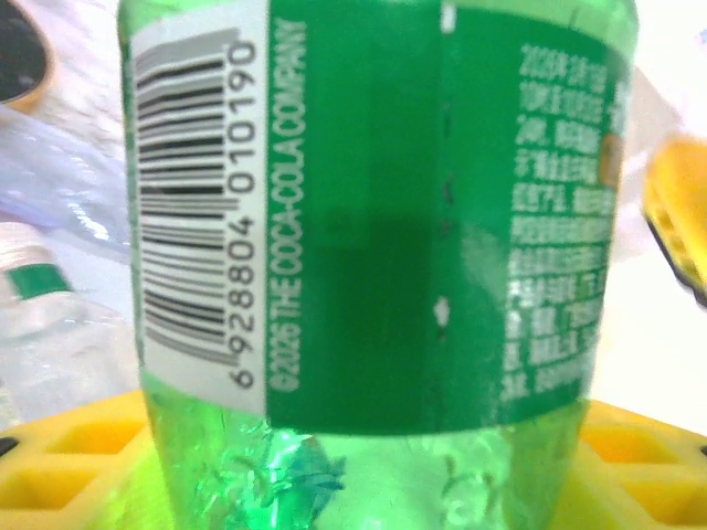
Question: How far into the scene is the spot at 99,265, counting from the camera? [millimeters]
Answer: 284 millimeters

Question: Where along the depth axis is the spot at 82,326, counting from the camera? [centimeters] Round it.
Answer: 24 centimeters

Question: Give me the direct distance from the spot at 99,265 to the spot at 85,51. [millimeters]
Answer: 215 millimeters

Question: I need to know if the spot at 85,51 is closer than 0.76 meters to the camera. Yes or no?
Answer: yes

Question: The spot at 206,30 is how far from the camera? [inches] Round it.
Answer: 2 inches

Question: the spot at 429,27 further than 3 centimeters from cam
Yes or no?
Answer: yes

